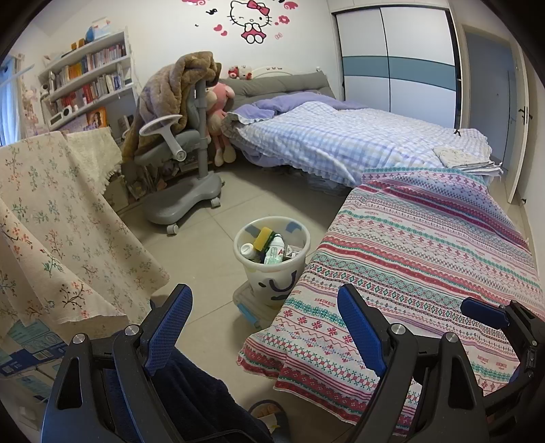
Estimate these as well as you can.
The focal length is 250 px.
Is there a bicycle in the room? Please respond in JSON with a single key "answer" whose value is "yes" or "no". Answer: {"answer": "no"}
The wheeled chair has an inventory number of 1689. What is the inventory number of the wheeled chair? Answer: 1689
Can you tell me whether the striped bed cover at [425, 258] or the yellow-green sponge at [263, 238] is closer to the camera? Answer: The striped bed cover
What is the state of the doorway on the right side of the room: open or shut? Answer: The door on the right is open.
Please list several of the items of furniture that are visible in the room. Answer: Bed, wheeled chair, bookshelf, wardrobe
